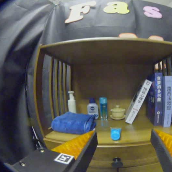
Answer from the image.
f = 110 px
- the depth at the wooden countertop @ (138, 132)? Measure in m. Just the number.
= 0.328
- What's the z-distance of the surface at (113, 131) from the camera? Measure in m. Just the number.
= 0.325
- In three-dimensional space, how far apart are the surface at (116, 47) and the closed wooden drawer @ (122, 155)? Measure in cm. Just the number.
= 44.8
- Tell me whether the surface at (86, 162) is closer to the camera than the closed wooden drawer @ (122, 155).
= Yes.
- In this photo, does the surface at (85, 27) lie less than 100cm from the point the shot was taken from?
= Yes.
